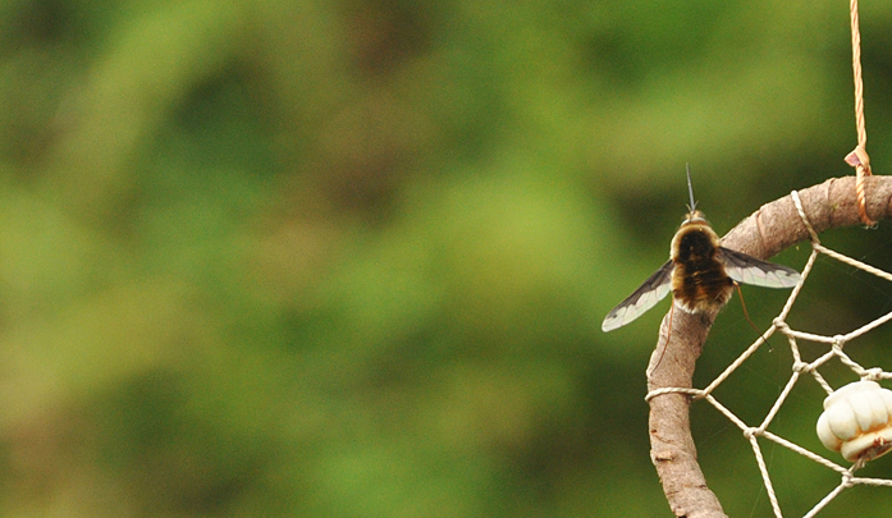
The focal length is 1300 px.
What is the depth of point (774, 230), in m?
0.161
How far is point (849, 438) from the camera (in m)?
0.148
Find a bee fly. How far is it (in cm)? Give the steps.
Pixel: (699, 274)
Edges: (607, 315), (796, 271)
Apparent span = sqrt((796 - 607)^2 + (315 - 271)^2) = 194 px
Physical span: about 2.3 cm
Distance from the camera = focal length * physical span / apparent span = 1300 * 2.3 / 194 = 15.4 cm
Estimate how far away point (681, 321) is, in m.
0.159
